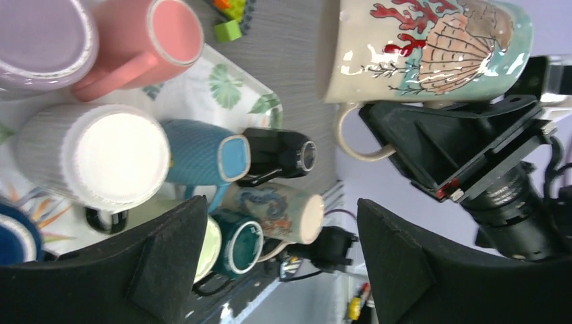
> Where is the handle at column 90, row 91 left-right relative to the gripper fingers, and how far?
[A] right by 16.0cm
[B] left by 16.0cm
[B]
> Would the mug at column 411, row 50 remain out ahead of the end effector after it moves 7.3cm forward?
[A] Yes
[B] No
[A]
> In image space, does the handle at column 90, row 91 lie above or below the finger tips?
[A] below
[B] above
[B]
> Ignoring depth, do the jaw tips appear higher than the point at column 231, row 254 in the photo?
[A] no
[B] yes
[B]
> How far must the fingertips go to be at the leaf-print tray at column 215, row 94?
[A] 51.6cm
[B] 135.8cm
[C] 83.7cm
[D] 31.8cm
[D]
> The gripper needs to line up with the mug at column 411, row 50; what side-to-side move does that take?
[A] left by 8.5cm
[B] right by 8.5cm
[B]
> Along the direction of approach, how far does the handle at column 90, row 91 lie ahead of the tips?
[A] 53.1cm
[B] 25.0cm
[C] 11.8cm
[C]
